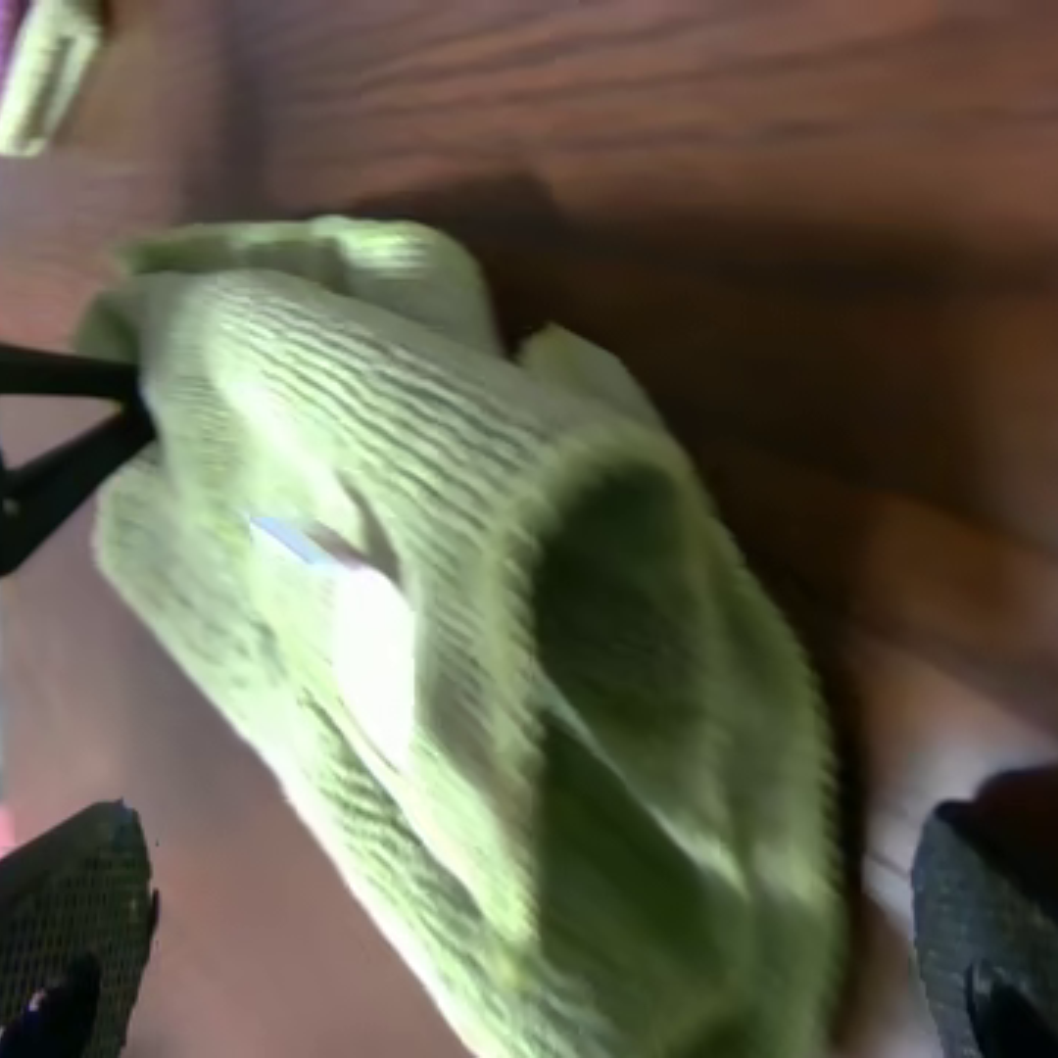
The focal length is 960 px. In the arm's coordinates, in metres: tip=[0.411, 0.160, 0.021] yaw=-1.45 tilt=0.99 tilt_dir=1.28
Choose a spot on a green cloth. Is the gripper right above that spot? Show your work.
Green cloth: at (418, 553)
Going straight down, the gripper lands at: (528, 872)
Error right in the image ≈ -0.012 m
Error up in the image ≈ 0.031 m
Image right, in the arm's axes = (cos(yaw), sin(yaw)) = (cos(-1.45), sin(-1.45)) = (0.121, -0.993)
Image up, in the arm's axes = (-sin(yaw), cos(yaw)) = (0.993, 0.121)
Move = error right × image right + error up × image up = -0.012 × (0.121, -0.993) + 0.031 × (0.993, 0.121) = (0.029, 0.016) m
Goal = tip + move = (0.411, 0.160) + (0.029, 0.016) = (0.440, 0.176) m
Length of the move = √(0.029² + 0.016²) = 0.033 m
Lined up (within 0.02 m)? 0.033 ≥ 0.02, so no
